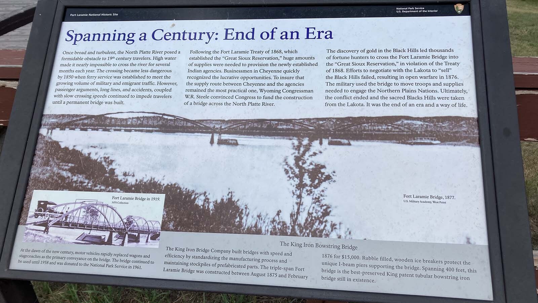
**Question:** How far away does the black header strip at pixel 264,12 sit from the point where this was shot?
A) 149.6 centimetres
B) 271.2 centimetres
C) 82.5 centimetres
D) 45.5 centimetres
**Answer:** C

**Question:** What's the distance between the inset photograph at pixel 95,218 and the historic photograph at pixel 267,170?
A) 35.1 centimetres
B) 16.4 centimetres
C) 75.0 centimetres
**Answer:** A

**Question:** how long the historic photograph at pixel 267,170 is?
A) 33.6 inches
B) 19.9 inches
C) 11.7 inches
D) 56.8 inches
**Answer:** A

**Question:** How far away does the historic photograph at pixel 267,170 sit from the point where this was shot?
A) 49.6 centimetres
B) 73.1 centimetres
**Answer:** B

